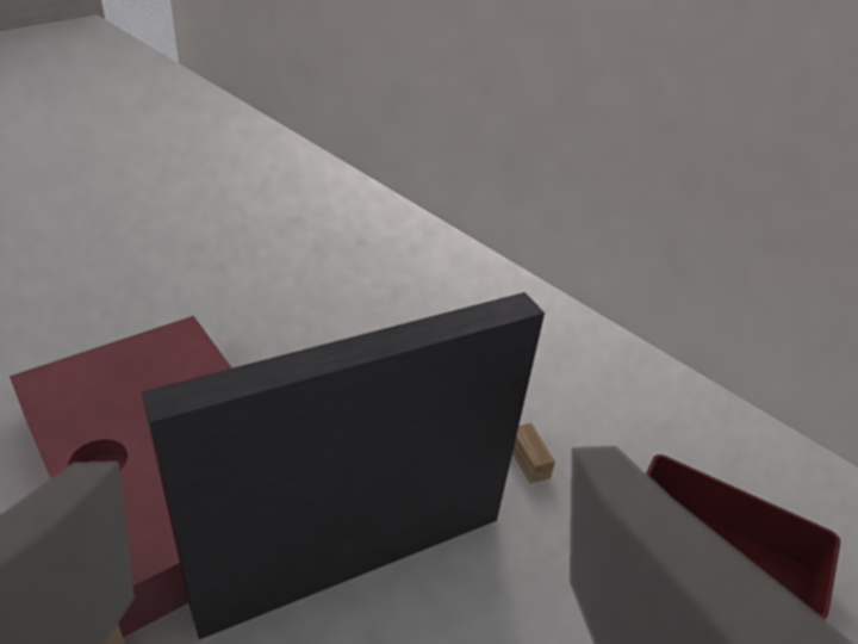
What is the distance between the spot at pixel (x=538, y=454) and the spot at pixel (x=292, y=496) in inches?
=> ~8.6 inches
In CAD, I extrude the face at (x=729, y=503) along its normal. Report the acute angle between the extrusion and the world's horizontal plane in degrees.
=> ~0 degrees
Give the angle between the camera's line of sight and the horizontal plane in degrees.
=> ~39 degrees
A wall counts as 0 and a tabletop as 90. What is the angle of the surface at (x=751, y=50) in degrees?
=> ~0 degrees
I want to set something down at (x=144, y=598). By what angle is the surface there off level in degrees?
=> ~90 degrees
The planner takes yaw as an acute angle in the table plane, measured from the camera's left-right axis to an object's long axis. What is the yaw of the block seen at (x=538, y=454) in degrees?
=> ~70 degrees
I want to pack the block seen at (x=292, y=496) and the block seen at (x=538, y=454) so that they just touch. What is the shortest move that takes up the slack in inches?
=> ~1.6 inches
